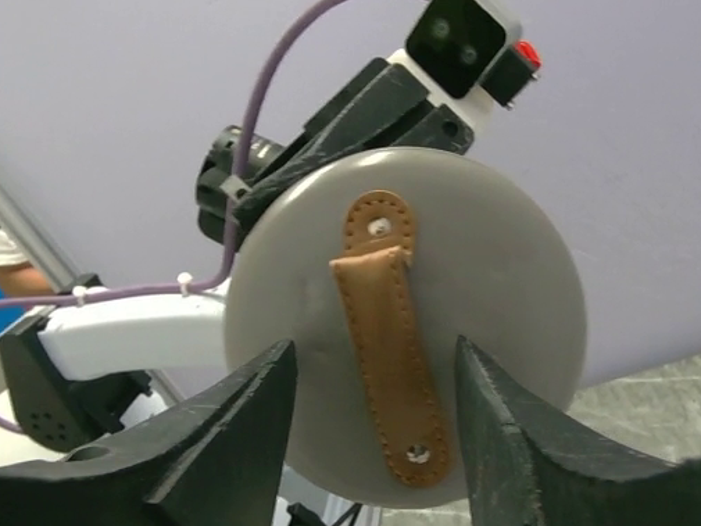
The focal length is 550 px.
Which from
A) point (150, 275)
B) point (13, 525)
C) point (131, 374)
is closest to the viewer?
point (13, 525)

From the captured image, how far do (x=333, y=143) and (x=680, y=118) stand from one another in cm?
53.0

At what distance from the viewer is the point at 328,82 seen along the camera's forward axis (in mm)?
628

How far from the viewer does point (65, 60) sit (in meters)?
0.665

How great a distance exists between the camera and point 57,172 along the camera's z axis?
0.731 meters

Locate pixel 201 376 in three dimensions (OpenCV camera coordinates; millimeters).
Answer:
(-220, 170, 824)

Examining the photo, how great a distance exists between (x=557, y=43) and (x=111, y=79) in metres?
0.505

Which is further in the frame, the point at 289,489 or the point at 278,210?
the point at 289,489

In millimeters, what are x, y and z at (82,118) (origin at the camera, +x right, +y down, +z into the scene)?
(-325, -175, 693)

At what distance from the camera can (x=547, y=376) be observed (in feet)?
0.496

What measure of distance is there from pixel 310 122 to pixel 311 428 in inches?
5.68

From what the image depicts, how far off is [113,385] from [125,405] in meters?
0.024

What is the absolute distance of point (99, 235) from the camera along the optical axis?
76.3cm

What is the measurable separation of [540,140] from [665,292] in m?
0.258

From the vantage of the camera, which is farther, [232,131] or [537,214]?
[232,131]

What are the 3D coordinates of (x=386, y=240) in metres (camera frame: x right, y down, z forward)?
(0.010, -0.006, 0.145)

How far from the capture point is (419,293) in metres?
0.146

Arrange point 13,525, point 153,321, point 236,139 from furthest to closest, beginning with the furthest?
1. point 153,321
2. point 236,139
3. point 13,525

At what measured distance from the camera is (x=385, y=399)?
15.2 cm

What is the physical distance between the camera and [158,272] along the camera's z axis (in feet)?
2.541

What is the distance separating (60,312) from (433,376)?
0.376 meters

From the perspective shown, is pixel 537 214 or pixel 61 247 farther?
pixel 61 247

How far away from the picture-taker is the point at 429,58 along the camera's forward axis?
26.0cm
